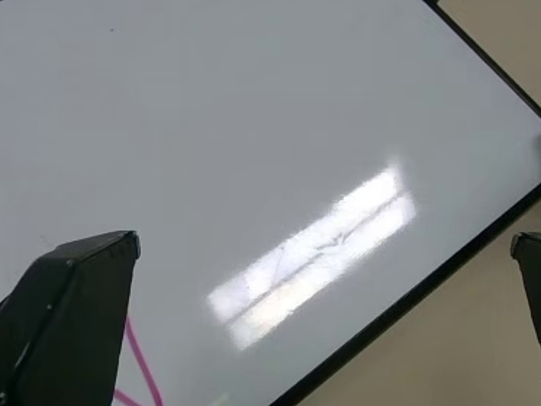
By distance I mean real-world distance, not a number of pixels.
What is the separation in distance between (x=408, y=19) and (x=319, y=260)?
0.142 metres

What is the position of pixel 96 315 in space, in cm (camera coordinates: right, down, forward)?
(-2.4, 1.6, 8.1)

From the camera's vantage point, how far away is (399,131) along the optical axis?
250mm

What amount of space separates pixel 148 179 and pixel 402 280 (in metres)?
0.103

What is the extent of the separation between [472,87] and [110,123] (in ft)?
0.540

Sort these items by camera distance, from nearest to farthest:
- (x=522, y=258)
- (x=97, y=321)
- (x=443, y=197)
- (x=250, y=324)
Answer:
1. (x=97, y=321)
2. (x=522, y=258)
3. (x=250, y=324)
4. (x=443, y=197)

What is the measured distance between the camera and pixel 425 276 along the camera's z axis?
0.220 m

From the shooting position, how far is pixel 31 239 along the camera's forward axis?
0.640ft

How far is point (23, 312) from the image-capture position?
0.068m

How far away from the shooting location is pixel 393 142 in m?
0.246

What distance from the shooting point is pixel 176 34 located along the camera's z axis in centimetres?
25.2

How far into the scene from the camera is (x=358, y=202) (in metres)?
0.229

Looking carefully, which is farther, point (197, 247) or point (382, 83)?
point (382, 83)

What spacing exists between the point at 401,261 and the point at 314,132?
0.064 metres

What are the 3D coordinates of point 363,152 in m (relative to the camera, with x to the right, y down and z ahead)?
(0.039, -0.021, 0.241)

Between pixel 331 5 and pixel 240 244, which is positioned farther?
pixel 331 5

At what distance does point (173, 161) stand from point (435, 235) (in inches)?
4.22

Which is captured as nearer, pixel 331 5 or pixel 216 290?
pixel 216 290

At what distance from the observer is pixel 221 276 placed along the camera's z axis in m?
0.204

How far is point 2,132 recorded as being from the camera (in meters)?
0.212

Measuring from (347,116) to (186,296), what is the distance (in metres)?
0.106

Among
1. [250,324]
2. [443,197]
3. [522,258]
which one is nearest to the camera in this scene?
[522,258]

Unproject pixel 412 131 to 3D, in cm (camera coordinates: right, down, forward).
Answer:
(6.2, -3.1, 25.1)
